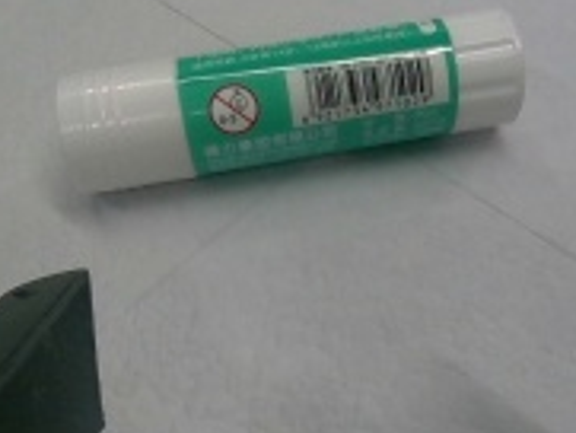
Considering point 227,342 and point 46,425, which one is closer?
point 46,425

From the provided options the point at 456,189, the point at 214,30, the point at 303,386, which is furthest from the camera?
the point at 214,30

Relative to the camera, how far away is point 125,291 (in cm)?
14.2

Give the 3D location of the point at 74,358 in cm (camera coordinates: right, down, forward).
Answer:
(-2.7, 1.8, 8.7)

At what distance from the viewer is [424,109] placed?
0.15 m

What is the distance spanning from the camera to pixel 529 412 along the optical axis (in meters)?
0.12

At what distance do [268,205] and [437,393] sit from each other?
0.06 metres

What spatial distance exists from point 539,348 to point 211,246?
0.07m

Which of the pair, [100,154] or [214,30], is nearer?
[100,154]

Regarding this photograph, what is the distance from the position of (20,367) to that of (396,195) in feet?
0.32

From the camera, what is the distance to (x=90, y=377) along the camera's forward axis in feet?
0.30

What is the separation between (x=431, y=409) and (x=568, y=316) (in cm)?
3.3

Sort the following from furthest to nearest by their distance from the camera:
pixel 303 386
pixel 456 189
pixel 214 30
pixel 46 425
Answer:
pixel 214 30 > pixel 456 189 > pixel 303 386 > pixel 46 425

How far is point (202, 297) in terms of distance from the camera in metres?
0.14

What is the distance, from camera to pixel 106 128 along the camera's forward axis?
0.466ft

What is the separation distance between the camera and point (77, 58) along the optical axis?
18.9 centimetres

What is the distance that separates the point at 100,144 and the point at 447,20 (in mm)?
77

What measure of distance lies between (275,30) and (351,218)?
6.8cm

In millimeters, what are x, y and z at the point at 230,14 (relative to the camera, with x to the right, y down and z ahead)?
(-16, -56, 197)

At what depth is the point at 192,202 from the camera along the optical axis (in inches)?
6.13

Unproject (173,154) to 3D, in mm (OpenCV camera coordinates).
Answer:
(-24, -13, 144)

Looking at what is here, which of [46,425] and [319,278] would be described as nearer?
[46,425]

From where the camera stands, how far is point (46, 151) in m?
0.17
